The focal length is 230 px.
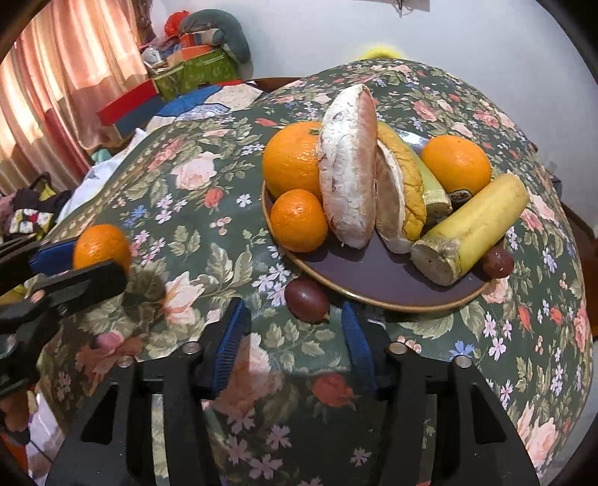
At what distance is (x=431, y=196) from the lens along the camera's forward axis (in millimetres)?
117

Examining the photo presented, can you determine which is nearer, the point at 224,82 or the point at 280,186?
the point at 280,186

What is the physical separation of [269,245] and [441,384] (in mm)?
126

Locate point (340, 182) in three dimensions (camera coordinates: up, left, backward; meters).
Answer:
(0.031, -0.023, -0.104)

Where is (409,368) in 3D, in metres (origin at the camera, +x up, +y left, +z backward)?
(-0.040, -0.039, -0.062)

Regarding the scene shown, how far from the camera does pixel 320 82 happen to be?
0.423 meters

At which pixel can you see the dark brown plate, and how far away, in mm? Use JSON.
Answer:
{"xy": [377, 278], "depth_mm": 124}

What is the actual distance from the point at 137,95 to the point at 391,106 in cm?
100.9

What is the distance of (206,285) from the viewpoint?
13.8 centimetres

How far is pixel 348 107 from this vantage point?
10.0 cm

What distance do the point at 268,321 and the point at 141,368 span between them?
0.243 ft

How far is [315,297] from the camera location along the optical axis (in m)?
0.116

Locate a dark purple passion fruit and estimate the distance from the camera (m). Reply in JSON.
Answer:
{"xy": [307, 304], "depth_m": 0.115}

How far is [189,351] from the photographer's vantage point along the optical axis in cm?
7.2

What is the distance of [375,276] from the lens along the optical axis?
0.125 meters

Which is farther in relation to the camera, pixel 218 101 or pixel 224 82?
pixel 224 82

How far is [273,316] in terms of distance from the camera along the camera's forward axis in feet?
0.412

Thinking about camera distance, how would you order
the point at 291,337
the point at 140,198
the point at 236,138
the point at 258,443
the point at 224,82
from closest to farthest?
the point at 258,443 → the point at 291,337 → the point at 140,198 → the point at 236,138 → the point at 224,82

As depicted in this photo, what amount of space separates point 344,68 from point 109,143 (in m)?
1.024

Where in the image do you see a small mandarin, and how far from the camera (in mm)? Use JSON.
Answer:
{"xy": [298, 220], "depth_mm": 112}
